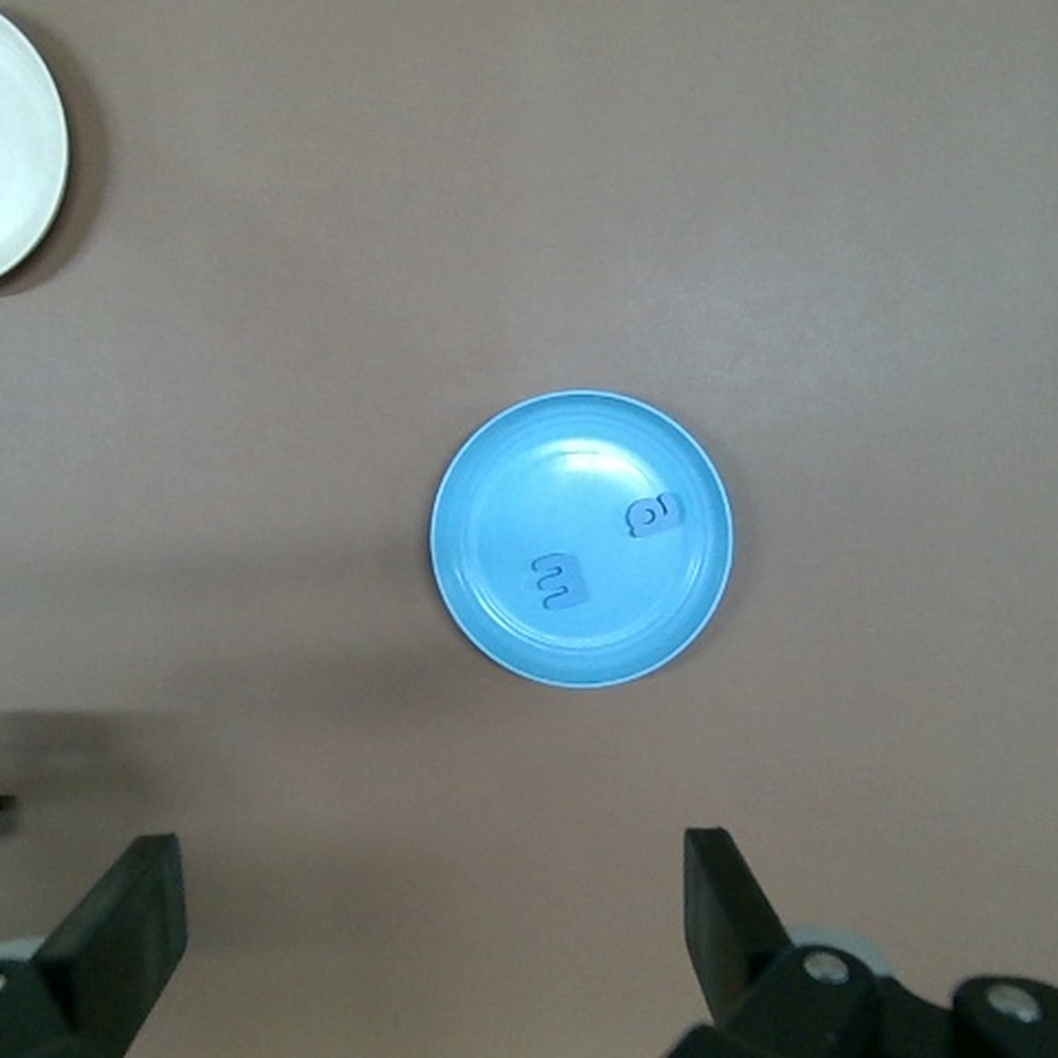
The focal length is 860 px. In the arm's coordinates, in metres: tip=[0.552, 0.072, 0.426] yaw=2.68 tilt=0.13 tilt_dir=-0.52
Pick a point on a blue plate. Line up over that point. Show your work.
Blue plate: at (580, 538)
Spot straight below the gripper: (549, 552)
Error right in the image ~ 0.021 m
Error up in the image ~ 0.009 m
Image right, in the arm's axes = (cos(yaw), sin(yaw)) = (cos(2.68), sin(2.68)) = (-0.895, 0.445)
Image up, in the arm's axes = (-sin(yaw), cos(yaw)) = (-0.445, -0.895)
Move = error right * image right + error up * image up = 0.021 * (-0.895, 0.445) + 0.009 * (-0.445, -0.895) = (-0.023, 0.001) m
Target = tip + move = (0.552, 0.072) + (-0.023, 0.001) = (0.529, 0.073) m
Length of the move = sqrt((-0.023)**2 + 0.001**2) = 0.023 m
Lined up before moving (within 0.02 m)? 0.023 >= 0.02, so no
